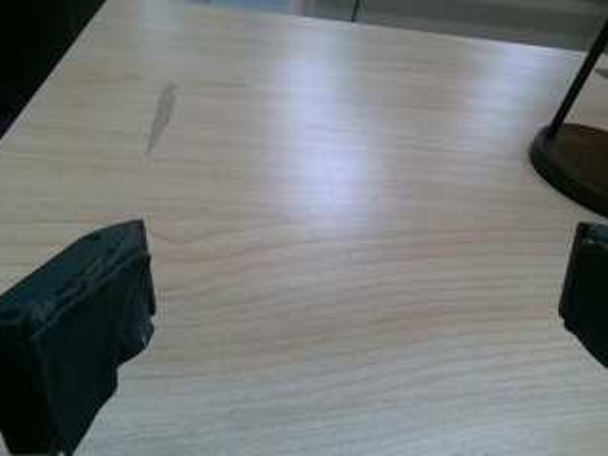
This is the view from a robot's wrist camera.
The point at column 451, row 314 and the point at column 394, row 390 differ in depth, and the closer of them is the point at column 394, row 390.
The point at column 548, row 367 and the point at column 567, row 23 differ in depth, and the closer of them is the point at column 548, row 367.
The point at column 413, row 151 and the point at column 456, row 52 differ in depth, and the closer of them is the point at column 413, row 151.
